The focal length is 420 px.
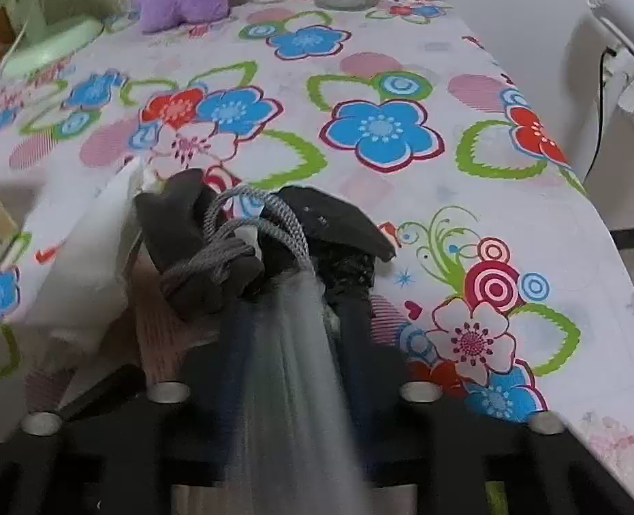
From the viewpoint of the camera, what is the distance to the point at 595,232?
0.652ft

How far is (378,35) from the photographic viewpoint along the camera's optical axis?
1.222 ft

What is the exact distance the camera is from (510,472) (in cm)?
7.0

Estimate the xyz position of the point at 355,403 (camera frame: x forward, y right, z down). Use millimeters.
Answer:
(84, 8, 31)

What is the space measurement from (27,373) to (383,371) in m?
0.17

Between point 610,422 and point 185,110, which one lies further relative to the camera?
point 185,110

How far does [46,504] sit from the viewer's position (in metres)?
0.05

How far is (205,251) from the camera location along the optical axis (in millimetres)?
142

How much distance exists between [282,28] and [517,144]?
0.934 feet

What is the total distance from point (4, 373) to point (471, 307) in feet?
0.75

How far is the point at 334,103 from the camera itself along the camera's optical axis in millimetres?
292

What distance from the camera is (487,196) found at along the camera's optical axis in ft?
0.73

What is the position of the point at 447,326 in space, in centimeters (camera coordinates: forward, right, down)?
(17.5, 5.6, 3.1)

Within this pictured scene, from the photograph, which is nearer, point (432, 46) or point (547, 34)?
point (432, 46)

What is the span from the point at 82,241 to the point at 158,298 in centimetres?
4.5

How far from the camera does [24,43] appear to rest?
0.44 meters

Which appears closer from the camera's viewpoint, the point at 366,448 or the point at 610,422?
the point at 366,448

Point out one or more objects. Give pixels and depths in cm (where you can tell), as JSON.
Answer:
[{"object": "floral tablecloth", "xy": [378, 129], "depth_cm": 26.7}, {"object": "white folded cloth", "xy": [85, 245], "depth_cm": 13.8}, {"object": "clear plastic bag", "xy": [296, 409]}, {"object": "cord", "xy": [208, 245]}]
